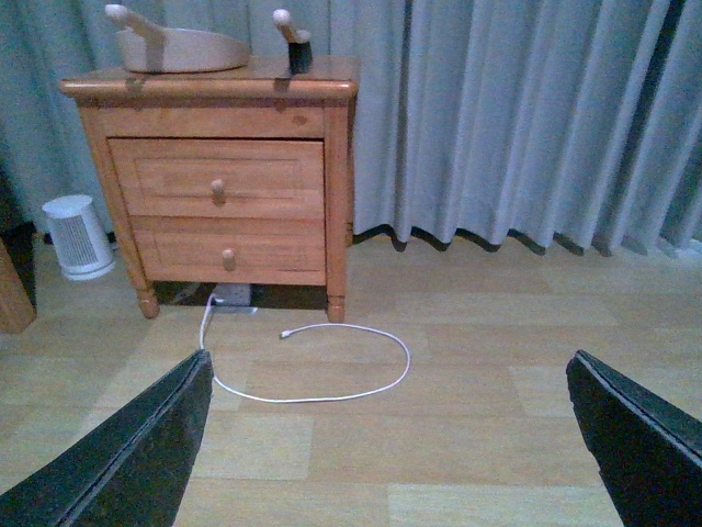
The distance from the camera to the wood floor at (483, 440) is 0.735 m.
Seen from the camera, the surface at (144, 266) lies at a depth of 0.913 m.
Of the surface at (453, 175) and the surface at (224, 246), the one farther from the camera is the surface at (453, 175).
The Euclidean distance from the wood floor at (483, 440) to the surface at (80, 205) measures 1.068 m.
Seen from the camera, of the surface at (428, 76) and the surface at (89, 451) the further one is the surface at (428, 76).
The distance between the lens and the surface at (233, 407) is 0.793 m.
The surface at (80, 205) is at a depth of 1.088 m.
